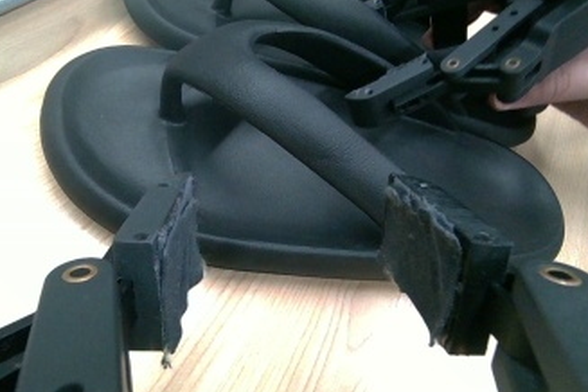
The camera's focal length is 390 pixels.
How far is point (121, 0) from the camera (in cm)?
24.1
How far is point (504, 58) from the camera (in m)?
0.169
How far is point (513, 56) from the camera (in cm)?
16.8
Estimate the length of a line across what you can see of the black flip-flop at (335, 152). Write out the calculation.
True span ≈ 26.8 cm
Edges: (42, 130), (533, 167)
Span in pixels = √((533 - 42)² + (167 - 130)²) = 492 px
